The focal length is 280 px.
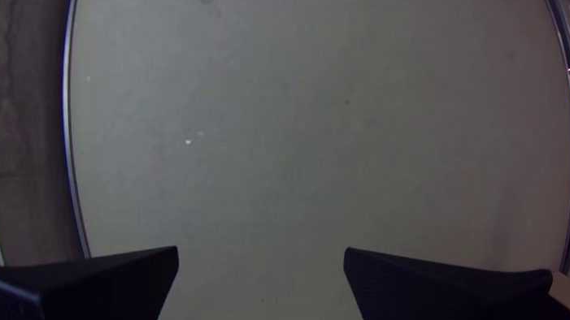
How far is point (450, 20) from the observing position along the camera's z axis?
0.55 m

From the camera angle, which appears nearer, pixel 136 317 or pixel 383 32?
pixel 136 317

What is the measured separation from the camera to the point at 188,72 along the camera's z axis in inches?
20.11

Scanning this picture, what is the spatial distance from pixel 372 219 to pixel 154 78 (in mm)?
527

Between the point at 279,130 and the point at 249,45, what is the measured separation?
7.01 inches

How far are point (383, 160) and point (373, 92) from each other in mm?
138

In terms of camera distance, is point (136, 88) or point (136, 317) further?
point (136, 88)

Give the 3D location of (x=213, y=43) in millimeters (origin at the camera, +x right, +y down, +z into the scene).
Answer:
(-136, -233, 508)

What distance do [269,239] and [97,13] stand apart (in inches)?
24.97

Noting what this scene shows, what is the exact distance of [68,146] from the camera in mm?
486

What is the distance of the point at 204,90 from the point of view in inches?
20.41

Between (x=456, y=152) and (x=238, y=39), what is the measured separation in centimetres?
52.8

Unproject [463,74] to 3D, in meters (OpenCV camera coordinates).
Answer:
(0.431, -0.214, 0.557)

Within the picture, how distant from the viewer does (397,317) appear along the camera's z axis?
0.221 ft

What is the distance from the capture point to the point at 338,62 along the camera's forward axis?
53.6 centimetres

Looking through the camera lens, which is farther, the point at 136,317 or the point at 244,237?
the point at 244,237

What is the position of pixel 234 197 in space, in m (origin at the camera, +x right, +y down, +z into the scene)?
(-0.096, 0.072, 0.531)

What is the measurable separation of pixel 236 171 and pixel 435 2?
2.076 feet

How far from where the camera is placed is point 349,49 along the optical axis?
1.762 ft

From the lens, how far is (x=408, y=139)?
21.72 inches

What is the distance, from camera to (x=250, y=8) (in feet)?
1.67
